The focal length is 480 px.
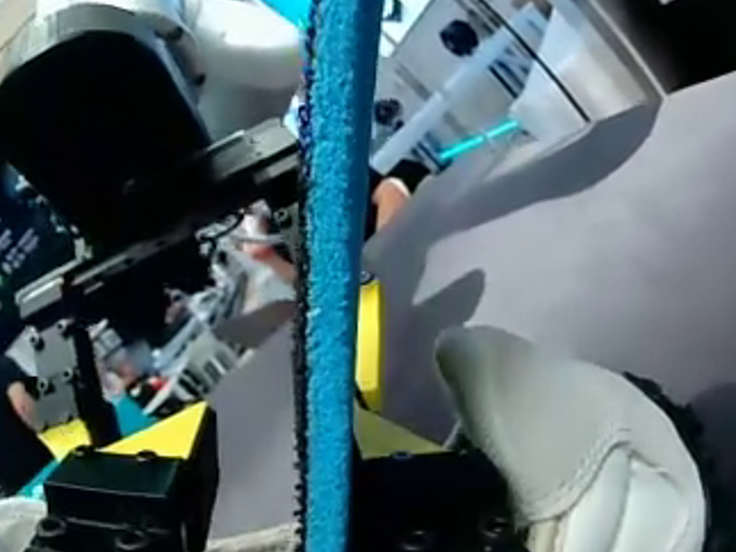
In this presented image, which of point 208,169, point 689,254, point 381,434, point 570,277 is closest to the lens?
point 381,434

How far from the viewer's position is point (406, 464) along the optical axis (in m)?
0.086

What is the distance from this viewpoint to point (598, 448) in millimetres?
81

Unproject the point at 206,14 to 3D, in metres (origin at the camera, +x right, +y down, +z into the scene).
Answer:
(-0.108, -0.182, 0.287)

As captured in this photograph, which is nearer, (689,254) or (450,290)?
(689,254)

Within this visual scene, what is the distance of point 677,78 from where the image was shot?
60.40 inches

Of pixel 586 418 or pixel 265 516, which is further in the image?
pixel 265 516

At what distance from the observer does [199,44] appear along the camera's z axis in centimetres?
27.7

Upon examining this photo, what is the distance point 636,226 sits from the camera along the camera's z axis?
0.283 metres

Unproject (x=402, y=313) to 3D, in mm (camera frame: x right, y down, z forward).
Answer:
(37, 41, 522)

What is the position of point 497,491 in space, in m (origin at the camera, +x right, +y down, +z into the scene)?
(0.026, 0.041, 0.083)

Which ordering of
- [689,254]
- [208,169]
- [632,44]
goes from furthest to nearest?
1. [632,44]
2. [689,254]
3. [208,169]

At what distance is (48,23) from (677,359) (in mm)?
279

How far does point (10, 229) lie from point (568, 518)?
666.1 centimetres

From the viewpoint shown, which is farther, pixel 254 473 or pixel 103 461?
pixel 254 473

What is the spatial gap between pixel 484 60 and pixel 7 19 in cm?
524.6

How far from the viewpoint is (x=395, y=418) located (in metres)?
0.352

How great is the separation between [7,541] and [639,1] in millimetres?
2099

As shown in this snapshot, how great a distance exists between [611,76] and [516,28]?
844 mm

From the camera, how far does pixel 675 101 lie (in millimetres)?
336

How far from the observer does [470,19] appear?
3.276 meters

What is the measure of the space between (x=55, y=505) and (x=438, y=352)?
0.085 meters

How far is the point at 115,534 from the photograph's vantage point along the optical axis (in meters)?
0.065
